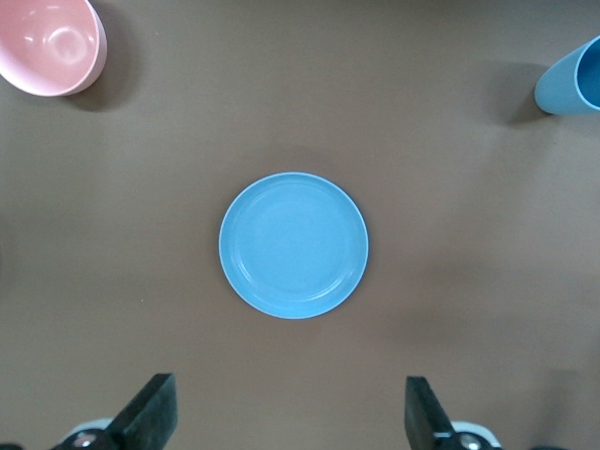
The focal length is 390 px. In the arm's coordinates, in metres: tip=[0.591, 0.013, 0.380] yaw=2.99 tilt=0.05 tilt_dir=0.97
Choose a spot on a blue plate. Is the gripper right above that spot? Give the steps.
Blue plate: at (293, 242)
Spot straight below the gripper: (315, 244)
Gap right in the picture ≈ -0.029 m
Gap up in the picture ≈ 0.003 m
Picture right, in the arm's axes = (cos(yaw), sin(yaw)) = (cos(2.99), sin(2.99)) = (-0.989, 0.151)
Picture up, in the arm's axes = (-sin(yaw), cos(yaw)) = (-0.151, -0.989)
Move = gap right × picture right + gap up × picture up = -0.029 × (-0.989, 0.151) + 0.003 × (-0.151, -0.989) = (0.028, -0.007) m
Target = tip + move = (0.591, 0.013) + (0.028, -0.007) = (0.619, 0.006) m
Length of the move = √(0.028² + (-0.007)²) = 0.029 m
Lined up (within 0.02 m)? 0.029 ≥ 0.02, so no
